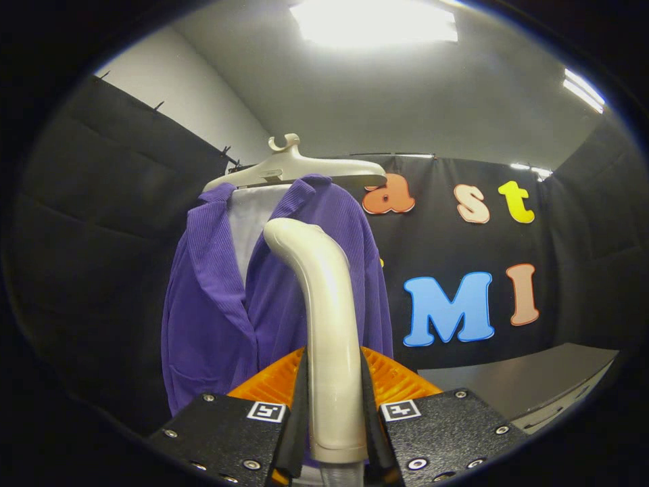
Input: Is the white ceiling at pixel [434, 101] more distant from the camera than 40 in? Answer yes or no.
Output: Yes.
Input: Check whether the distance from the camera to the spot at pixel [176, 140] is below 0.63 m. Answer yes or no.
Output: No.
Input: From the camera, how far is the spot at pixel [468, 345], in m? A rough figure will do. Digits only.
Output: 0.60
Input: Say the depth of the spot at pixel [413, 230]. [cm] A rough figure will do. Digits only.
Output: 87
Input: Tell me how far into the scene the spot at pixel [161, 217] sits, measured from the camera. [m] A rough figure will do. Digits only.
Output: 0.76
